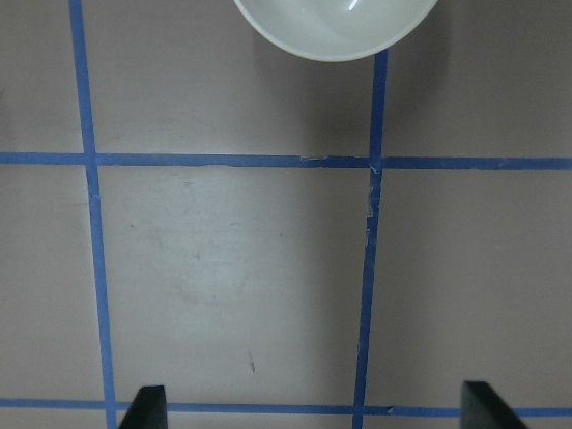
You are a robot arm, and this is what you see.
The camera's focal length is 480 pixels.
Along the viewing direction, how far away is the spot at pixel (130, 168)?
38.7 cm
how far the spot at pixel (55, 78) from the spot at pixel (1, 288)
18.4 cm
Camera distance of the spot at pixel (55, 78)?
36.9 cm
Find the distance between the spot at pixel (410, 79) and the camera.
38.2 cm
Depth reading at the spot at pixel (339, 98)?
38.3 cm
